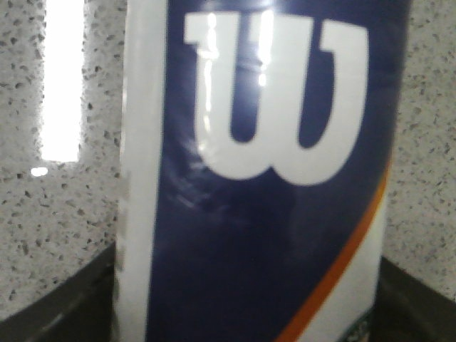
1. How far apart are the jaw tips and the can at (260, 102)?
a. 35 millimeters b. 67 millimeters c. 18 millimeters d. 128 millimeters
b
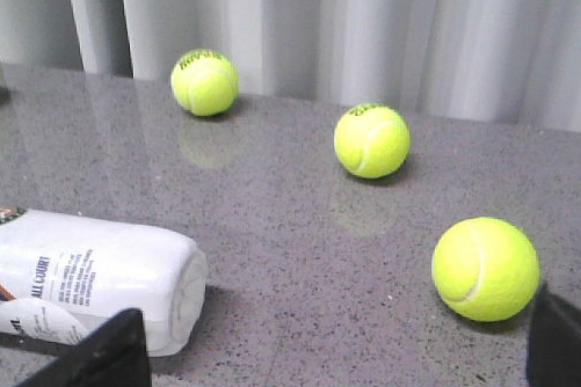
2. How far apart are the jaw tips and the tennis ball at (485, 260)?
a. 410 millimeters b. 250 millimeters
b
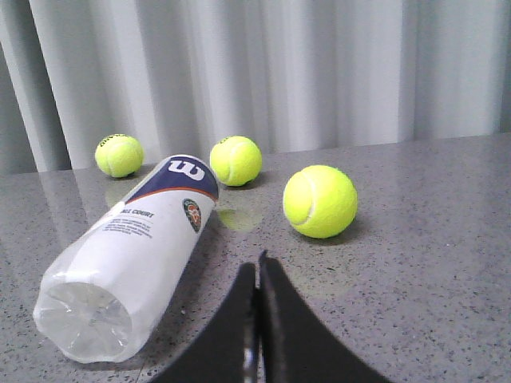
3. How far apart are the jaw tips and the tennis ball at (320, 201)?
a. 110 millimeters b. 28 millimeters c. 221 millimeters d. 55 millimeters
c
